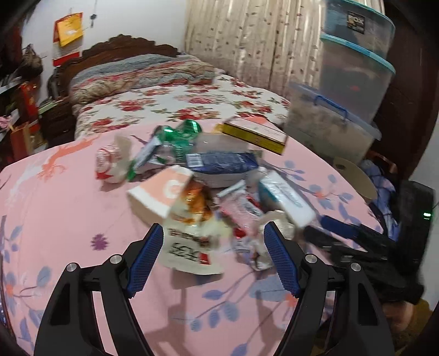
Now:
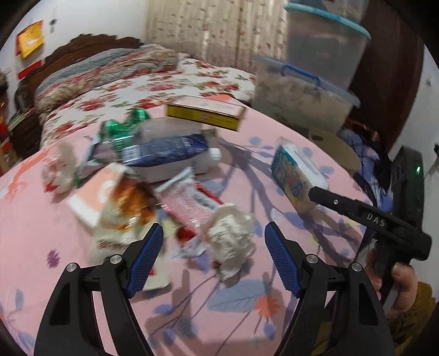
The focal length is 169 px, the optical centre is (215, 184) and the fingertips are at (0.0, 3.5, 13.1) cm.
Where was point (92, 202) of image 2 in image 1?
[159, 196]
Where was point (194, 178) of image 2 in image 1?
[245, 190]
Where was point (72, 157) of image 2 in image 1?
[128, 152]
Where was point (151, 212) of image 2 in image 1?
[209, 213]
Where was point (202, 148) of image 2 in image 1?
[253, 166]
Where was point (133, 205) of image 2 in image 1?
[197, 204]
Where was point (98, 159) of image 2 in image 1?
[160, 159]
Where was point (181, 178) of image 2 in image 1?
[237, 188]
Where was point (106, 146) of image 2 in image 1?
[166, 149]
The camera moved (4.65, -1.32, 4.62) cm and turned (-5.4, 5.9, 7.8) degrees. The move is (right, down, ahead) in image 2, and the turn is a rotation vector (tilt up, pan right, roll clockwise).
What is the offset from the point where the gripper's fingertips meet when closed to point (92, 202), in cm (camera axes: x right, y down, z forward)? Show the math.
Match in image 1: (159, 196)
Lens distortion: too large to triangulate
Depth by eye ≈ 15.2 cm
Right of the camera ≈ -13.8 cm
Down from the camera ≈ 2.0 cm
From the fingertips = (right, down, depth) - fingertips = (-13.8, 2.0, 15.2) - (0.0, 3.5, 13.1) = (-13.8, -1.5, 2.1) cm
Between the fingers? no
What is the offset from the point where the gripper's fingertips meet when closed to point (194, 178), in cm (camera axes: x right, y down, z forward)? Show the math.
Match in image 1: (245, 190)
Lens distortion: small
Corrected for the turn = (245, 190) rotated by (5.4, -5.9, -7.8) degrees = (227, 171)
Parallax in x = 227 - 194 = 33 px
Pixels from centre = 227 - 215 = 12 px
Depth = (focal length · move right - pixels from centre · move ahead) / parallax = (169 · 4.65 - 12 · 4.62) / 33 = (785.85 - 55.44) / 33 = 730.41 / 33 = 22.1 cm
Right of the camera = (x - centre x) · depth / focal length = (194 - 215) · 22.1 / 169 = -2.7 cm
Down from the camera = (y - centre y) · depth / focal length = (178 - 184) · 22.1 / 169 = -0.8 cm
From the fingertips = (right, down, depth) - fingertips = (-2.7, -0.8, 22.1) - (0.0, 3.5, 13.1) = (-2.7, -4.3, 9.0) cm
Between the fingers? no
